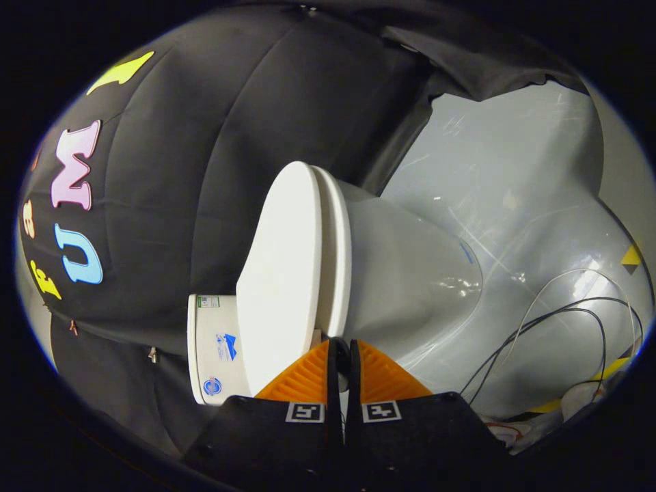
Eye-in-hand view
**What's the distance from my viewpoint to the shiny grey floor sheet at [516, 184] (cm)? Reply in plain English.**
38.3 centimetres.

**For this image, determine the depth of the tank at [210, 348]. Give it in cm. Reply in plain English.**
It's roughly 44.8 centimetres from the lens.

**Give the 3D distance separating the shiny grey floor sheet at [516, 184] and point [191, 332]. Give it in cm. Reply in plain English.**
Looks like 92.0 centimetres.

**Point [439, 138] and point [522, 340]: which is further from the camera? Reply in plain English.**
Point [439, 138] is more distant.

